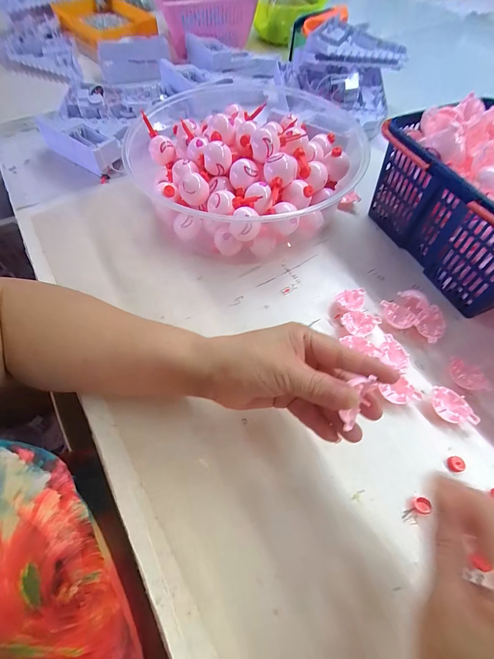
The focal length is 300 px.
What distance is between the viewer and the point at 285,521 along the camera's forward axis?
0.774 feet

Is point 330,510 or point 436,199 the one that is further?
point 436,199

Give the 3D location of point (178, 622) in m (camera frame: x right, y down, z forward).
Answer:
(-0.047, 0.199, 0.205)

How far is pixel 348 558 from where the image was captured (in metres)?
0.22

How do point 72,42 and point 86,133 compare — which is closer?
point 86,133

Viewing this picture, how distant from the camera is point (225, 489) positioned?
25.0cm

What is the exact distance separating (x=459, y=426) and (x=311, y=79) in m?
0.60

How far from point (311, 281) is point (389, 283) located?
0.309 ft

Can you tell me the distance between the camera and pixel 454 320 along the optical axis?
1.091ft

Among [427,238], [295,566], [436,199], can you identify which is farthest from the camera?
[427,238]

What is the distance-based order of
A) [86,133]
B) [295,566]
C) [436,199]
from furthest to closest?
1. [86,133]
2. [436,199]
3. [295,566]

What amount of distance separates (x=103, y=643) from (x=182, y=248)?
35.8 cm

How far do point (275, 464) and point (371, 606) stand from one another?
4.30 inches

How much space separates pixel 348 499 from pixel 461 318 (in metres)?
0.23

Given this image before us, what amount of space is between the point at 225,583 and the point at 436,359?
275 millimetres

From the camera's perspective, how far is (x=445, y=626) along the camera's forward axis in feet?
0.46

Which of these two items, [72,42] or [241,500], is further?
[72,42]

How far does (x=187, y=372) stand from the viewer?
0.22m

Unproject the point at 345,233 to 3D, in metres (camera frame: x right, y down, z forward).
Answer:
(0.132, -0.128, 0.403)

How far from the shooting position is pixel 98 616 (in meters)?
0.20

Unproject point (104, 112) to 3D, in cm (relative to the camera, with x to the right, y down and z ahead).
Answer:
(-24.1, -36.7, 51.0)

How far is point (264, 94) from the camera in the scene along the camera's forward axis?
582 mm

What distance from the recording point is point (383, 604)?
20.8cm
